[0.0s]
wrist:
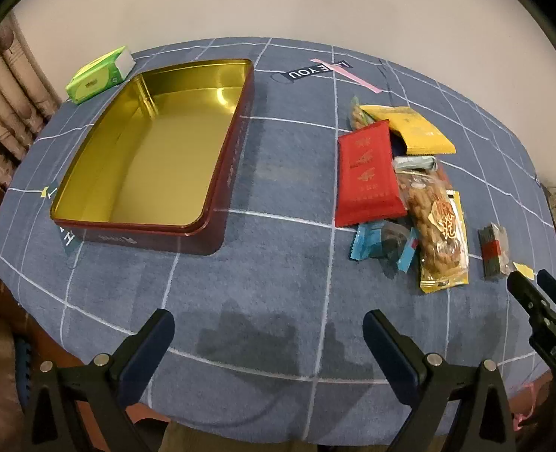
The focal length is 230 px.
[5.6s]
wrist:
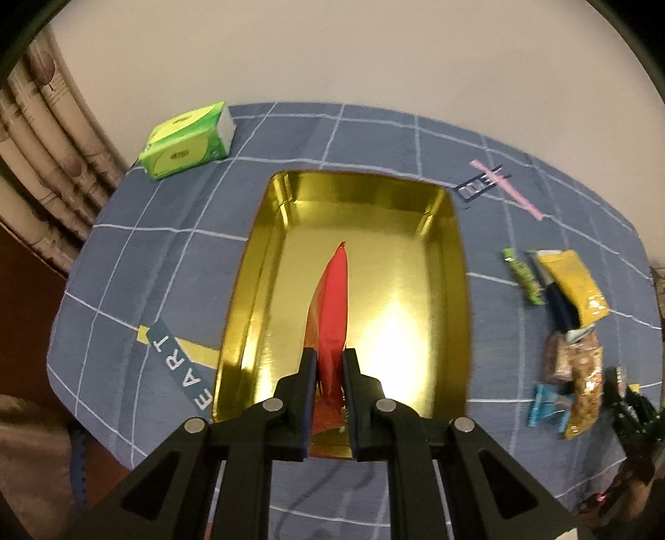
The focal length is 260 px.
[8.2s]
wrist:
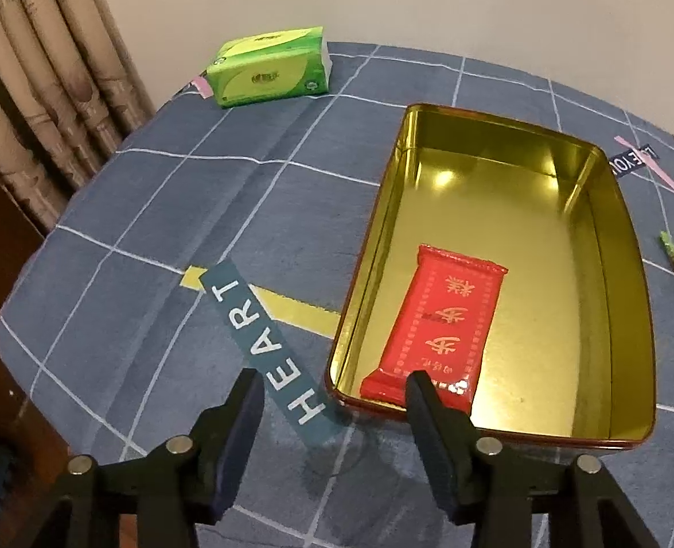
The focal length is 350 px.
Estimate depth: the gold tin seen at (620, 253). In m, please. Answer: 0.187m.
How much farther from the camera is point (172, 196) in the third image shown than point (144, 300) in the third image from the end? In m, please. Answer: 0.140m.
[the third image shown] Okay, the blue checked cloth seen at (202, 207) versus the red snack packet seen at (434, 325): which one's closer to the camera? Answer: The red snack packet.
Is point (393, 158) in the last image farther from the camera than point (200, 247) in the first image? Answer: Yes.
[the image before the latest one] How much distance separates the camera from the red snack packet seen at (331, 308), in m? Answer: 0.121m.
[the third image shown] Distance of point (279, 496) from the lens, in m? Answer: 0.161m.
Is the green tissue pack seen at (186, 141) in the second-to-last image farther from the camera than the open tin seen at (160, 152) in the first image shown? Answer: Yes.
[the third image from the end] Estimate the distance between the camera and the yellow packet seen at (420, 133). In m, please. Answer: 0.182m.
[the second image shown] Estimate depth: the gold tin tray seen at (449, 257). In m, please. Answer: 0.215m.
